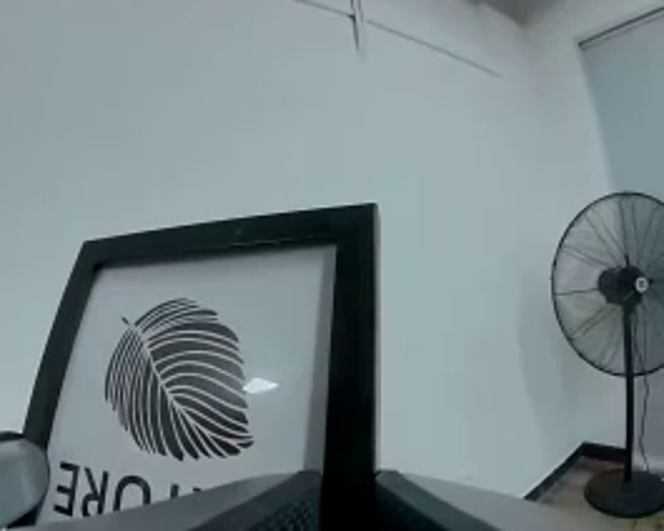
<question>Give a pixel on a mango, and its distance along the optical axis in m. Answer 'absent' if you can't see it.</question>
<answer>absent</answer>
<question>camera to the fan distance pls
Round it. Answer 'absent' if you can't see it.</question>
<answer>1.4 metres.</answer>
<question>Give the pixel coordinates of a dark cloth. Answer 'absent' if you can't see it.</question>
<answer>absent</answer>
